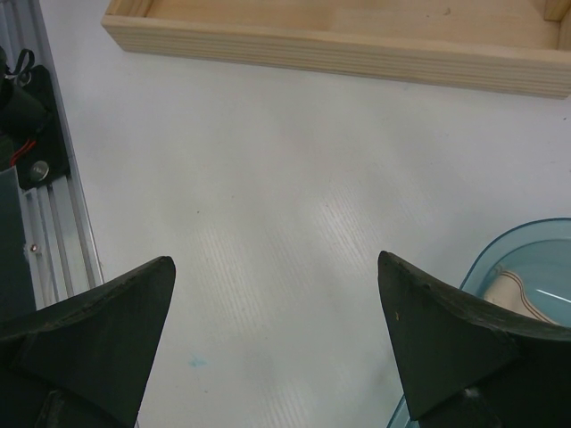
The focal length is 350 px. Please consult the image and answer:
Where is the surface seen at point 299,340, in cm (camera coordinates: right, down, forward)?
(1.2, 12.3, 34.9)

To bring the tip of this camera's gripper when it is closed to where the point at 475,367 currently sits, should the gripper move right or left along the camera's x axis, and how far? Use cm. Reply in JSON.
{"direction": "right", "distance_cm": 4.3}

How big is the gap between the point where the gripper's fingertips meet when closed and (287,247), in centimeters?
23.1

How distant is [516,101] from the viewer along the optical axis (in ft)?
1.249

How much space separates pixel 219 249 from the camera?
15.51 inches

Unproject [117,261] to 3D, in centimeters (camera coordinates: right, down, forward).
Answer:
(-20.1, 5.3, 41.4)

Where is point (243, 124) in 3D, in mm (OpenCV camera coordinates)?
(-55, -114, 437)

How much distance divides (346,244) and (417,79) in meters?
0.210

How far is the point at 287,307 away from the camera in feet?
1.184

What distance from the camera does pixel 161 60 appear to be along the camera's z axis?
0.494m

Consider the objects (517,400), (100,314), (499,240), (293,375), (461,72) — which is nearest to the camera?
(517,400)

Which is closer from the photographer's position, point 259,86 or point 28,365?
point 28,365

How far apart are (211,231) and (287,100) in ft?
0.609

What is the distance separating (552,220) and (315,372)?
9.43 inches

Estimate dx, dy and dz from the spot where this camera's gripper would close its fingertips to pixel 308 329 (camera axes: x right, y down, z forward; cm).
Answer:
(2.6, 9.3, 20.2)

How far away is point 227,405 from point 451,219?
291mm

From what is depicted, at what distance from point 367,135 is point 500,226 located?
16.8 cm

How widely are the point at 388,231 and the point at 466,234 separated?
0.246ft

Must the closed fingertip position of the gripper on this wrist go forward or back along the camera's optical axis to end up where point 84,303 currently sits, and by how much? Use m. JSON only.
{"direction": "back", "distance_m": 0.056}

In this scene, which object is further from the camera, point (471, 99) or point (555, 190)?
point (471, 99)

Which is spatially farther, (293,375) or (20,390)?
(293,375)

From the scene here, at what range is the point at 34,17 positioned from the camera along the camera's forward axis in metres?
0.575

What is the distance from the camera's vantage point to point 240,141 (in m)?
0.430

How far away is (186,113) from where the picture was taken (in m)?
0.458

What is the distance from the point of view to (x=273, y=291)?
36.9cm

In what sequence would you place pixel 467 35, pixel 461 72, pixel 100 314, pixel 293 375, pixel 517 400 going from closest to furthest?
pixel 517 400 → pixel 100 314 → pixel 293 375 → pixel 461 72 → pixel 467 35

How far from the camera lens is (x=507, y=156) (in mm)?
364
